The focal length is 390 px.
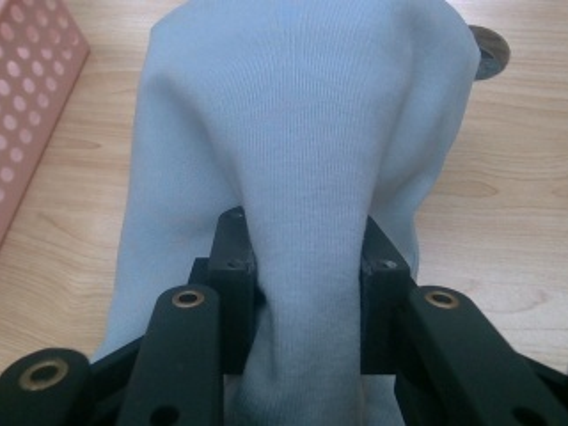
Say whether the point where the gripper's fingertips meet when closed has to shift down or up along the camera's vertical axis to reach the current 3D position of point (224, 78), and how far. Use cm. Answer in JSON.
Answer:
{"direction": "up", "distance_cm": 3.5}

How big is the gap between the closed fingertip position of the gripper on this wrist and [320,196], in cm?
3.8

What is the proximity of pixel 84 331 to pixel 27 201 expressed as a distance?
0.348ft

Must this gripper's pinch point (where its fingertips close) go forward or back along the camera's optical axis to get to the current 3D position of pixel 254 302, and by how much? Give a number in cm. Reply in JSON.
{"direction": "back", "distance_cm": 3.4}

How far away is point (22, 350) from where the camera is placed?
0.712 feet

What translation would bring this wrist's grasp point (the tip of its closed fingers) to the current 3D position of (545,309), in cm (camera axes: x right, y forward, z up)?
(13.0, 9.0, -4.3)

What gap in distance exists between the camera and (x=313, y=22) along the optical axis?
3.27 inches

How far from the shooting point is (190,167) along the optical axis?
9.6 cm

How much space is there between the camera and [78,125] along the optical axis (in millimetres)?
278

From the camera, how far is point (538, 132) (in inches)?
9.45

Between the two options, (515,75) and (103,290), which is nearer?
(103,290)

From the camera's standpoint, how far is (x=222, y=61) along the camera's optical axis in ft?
0.271

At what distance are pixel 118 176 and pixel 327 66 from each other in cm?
21.5

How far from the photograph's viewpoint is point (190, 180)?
0.097m

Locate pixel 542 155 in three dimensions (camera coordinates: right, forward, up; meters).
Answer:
(0.151, 0.234, 0.034)

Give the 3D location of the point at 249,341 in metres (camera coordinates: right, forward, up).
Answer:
(-0.007, 0.077, -0.026)

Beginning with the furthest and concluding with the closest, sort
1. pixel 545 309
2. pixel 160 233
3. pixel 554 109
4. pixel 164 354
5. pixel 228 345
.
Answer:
1. pixel 554 109
2. pixel 545 309
3. pixel 160 233
4. pixel 228 345
5. pixel 164 354

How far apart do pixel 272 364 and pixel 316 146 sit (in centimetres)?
4.3

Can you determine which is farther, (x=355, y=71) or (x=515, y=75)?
(x=515, y=75)

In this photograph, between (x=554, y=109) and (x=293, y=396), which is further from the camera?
(x=554, y=109)

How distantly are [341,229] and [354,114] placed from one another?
24mm

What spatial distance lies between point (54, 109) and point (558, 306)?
33.9cm

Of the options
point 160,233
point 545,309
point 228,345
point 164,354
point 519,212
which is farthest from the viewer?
point 519,212

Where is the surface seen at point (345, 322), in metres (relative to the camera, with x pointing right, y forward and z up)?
(0.012, 0.074, -0.021)

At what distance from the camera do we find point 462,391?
5.2 cm

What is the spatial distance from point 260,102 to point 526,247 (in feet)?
0.642

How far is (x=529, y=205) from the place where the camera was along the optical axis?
224 mm
